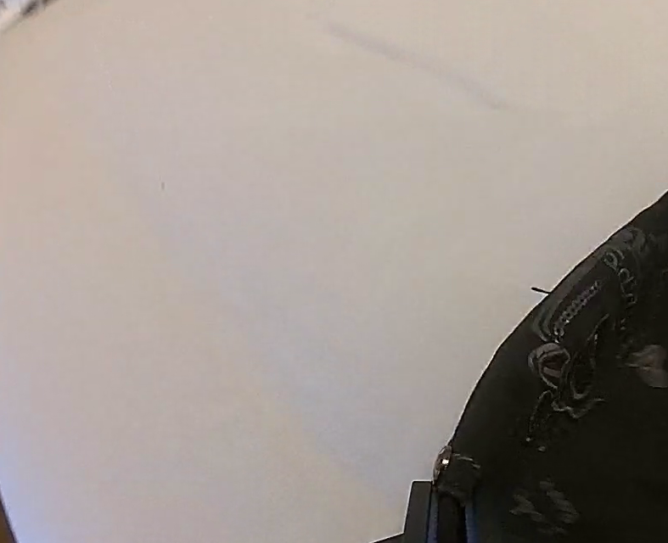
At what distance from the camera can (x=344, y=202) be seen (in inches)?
10.76

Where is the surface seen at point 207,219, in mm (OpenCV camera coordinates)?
(-70, -30, 286)

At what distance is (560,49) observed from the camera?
349 millimetres

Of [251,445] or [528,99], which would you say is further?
[528,99]

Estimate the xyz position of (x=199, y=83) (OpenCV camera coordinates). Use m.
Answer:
(-0.110, -0.148, 0.389)

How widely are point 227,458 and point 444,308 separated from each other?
110mm

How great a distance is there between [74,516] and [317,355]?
0.134 metres

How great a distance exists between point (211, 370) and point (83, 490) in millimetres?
82

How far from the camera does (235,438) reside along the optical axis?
204 millimetres

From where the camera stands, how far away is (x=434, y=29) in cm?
38.5

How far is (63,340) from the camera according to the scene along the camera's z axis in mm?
257

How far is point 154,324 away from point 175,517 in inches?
3.74

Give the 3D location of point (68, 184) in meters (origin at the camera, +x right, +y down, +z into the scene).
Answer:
(-0.193, -0.069, 0.345)

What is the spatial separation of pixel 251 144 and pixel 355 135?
64 mm

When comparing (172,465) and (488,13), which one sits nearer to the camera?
(172,465)

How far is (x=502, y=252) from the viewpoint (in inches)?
9.29

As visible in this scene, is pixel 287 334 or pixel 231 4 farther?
pixel 231 4

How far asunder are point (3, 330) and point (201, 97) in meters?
0.208

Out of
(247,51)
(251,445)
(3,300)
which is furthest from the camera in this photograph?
(247,51)

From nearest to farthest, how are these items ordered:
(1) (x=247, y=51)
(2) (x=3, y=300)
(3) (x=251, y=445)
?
(3) (x=251, y=445) → (2) (x=3, y=300) → (1) (x=247, y=51)

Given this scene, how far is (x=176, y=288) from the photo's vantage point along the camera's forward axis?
0.260m

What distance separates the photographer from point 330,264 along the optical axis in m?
0.249

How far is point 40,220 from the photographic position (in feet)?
1.080
